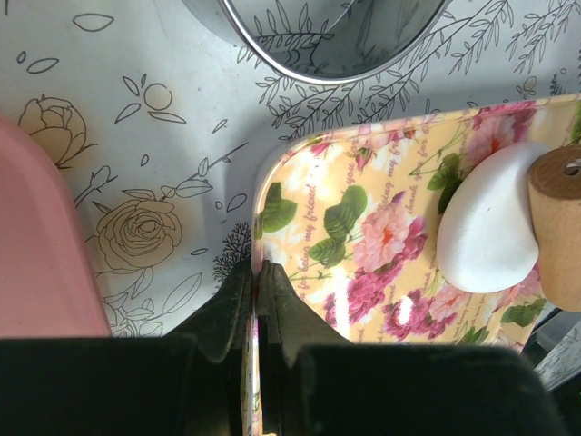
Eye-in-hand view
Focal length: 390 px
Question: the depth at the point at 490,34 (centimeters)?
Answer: roughly 15.7 centimeters

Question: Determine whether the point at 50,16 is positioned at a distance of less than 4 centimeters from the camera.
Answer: no

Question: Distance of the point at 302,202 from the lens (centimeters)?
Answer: roughly 14.5 centimeters

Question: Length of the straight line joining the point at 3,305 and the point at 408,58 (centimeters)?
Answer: roughly 15.6 centimeters

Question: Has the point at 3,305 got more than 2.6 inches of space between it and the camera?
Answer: yes

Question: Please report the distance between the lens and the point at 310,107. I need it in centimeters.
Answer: roughly 13.2 centimeters

